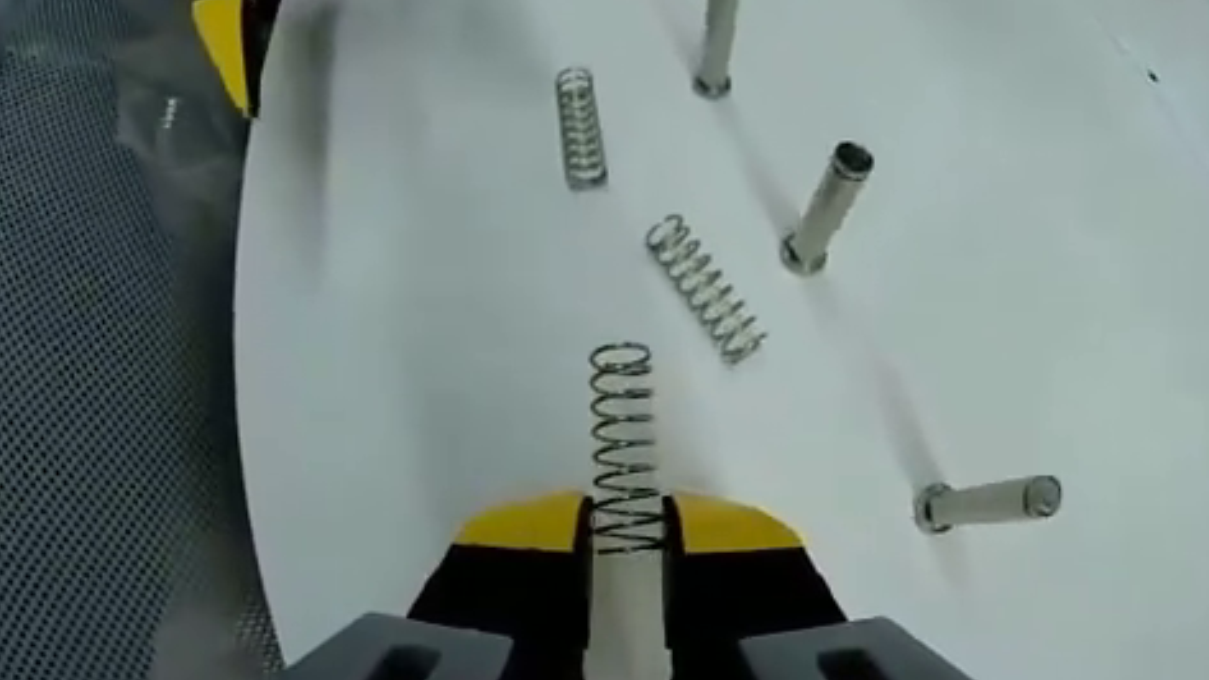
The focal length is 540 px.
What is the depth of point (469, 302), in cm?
18.2
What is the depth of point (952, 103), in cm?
21.6
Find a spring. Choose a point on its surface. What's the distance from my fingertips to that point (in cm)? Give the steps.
Where the fingertips would meet: pixel (625, 509), depth ≈ 12.5 cm
Spring: pixel (709, 295), depth ≈ 17.8 cm
Forward = object depth − fingertip depth = 17.8 − 12.5 = 5.3 cm
Right of the fingertips ≈ 2.9 cm
Down from the fingertips ≈ -5.1 cm
Total distance = √(forward² + right² + down²) = √(5.3² + 2.9² + (-5.1)²) = 7.9 cm
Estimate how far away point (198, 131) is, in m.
0.218
